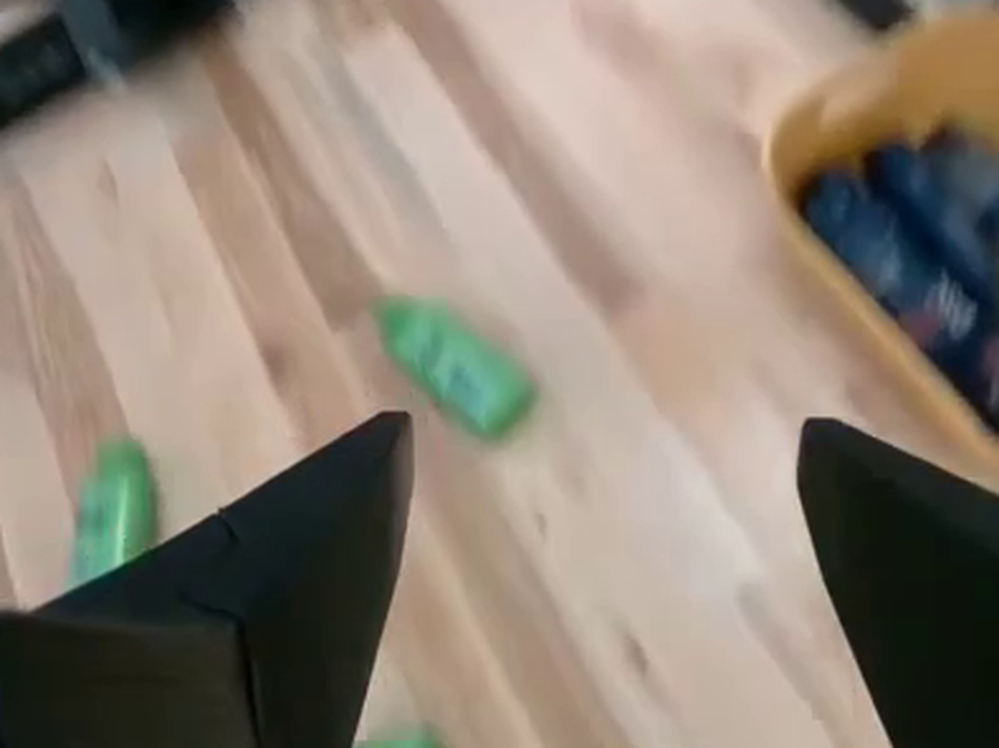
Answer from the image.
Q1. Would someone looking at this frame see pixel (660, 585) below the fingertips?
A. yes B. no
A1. A. yes

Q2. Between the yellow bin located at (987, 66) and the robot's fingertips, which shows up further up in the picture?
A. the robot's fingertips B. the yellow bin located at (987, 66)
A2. B. the yellow bin located at (987, 66)

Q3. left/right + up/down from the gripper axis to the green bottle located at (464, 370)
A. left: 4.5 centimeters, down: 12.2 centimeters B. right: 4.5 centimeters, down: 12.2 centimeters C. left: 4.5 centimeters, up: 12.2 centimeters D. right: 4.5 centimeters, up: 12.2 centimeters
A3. A. left: 4.5 centimeters, down: 12.2 centimeters

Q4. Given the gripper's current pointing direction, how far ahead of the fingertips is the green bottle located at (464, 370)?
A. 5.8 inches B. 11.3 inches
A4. B. 11.3 inches

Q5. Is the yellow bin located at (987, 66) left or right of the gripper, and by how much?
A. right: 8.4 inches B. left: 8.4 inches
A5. A. right: 8.4 inches

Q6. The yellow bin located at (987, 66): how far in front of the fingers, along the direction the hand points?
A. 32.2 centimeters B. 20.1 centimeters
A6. A. 32.2 centimeters

